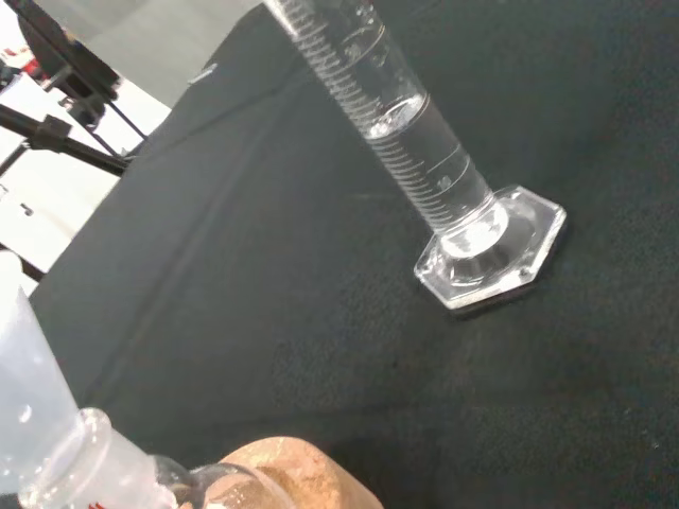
Camera distance of the surface at <603, 56> in meters?
Answer:
0.304
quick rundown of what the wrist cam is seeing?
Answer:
A clear graduated cylinder stands on a dark covered table, with clear liquid inside. At the bottom left there's a translucent plastic item, some clear rounded glass and a tan cork-like piece. Some black stand or tripod parts show in the background at the top left.
Tell me the distance between the camera and the cylinder at <408, 138>. Report lengths in meters.
Answer:
0.216
What's the distance to the surface at <485, 216> from the camera position in meters?
Answer:
0.240
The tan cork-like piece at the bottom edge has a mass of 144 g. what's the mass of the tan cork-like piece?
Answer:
144 g
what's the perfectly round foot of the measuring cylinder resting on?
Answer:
The foot is actually angular and looks hexagonal, and it's resting on the dark table covering.
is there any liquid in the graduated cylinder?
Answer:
Yes, it's partly filled with a clear liquid.
